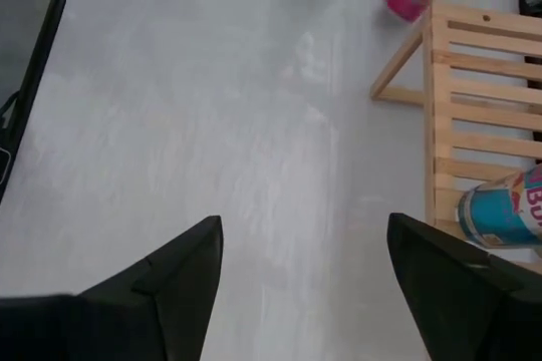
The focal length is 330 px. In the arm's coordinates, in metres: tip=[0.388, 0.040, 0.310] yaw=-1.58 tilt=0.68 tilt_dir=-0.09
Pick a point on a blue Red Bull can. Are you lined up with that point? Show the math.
Blue Red Bull can: pixel (531, 205)
Going straight down, the gripper lands at: (265, 274)
Offset right in the image: about 0.147 m
Offset up in the image: about 0.030 m
Image right, in the arm's axes = (cos(yaw), sin(yaw)) = (cos(-1.58), sin(-1.58)) = (-0.009, -1.000)
Image up, in the arm's axes = (-sin(yaw), cos(yaw)) = (1.000, -0.009)
Move = offset right * image right + offset up * image up = 0.147 * (-0.009, -1.000) + 0.030 * (1.000, -0.009) = (0.029, -0.147) m
Target = tip + move = (0.388, 0.040) + (0.029, -0.147) = (0.417, -0.107) m
Length of the move = sqrt(0.029^2 + (-0.147)^2) = 0.150 m
Lined up (within 0.02 m)? 0.150 >= 0.02, so no
